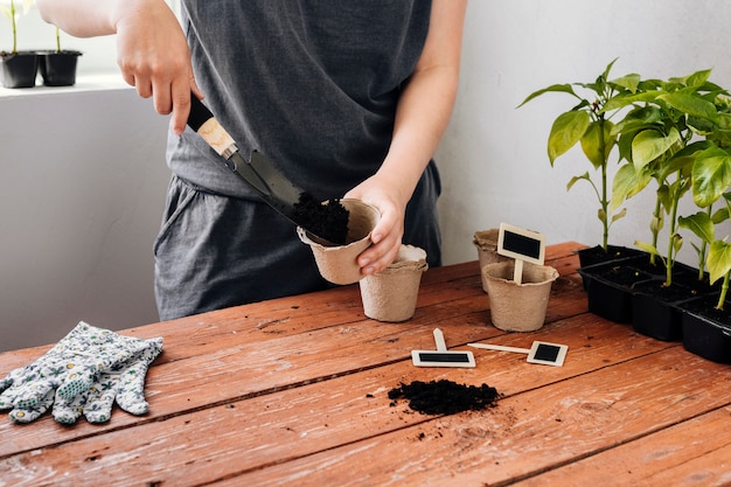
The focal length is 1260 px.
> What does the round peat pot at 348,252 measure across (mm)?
71
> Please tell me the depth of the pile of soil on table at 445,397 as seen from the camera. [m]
1.242
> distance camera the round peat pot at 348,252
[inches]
51.7
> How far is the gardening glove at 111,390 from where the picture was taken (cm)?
124.7
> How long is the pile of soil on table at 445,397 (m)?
0.108
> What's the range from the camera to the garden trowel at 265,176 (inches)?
52.6
